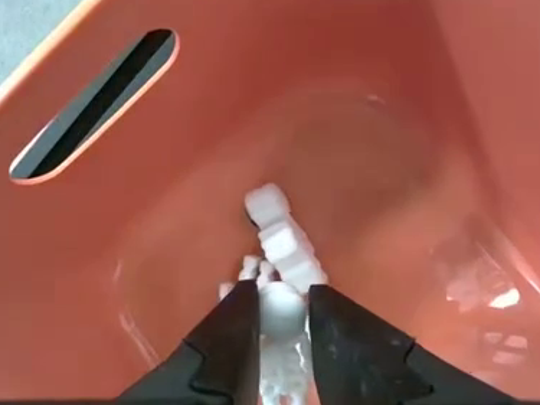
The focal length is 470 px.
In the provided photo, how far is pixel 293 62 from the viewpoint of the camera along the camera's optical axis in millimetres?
124

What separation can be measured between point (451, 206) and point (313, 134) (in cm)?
4.5

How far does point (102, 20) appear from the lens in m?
0.083

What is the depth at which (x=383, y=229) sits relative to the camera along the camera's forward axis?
141mm

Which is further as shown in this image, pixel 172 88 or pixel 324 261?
pixel 324 261

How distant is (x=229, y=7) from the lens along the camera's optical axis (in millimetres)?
96

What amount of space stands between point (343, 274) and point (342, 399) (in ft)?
0.213

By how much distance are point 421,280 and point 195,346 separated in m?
0.087

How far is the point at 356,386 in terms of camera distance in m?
0.074

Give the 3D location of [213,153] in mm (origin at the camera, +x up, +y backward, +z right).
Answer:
(15, -147, -18)

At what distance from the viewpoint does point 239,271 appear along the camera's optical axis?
14.8cm

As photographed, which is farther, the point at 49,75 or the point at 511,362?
the point at 511,362

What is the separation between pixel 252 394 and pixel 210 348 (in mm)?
11

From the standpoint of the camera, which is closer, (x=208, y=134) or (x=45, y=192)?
(x=45, y=192)

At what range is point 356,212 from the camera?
142 mm

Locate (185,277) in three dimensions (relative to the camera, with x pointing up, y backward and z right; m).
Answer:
(-0.025, -0.152, -0.028)

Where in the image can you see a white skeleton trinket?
(281, 369)

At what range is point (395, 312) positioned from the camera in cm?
14.0
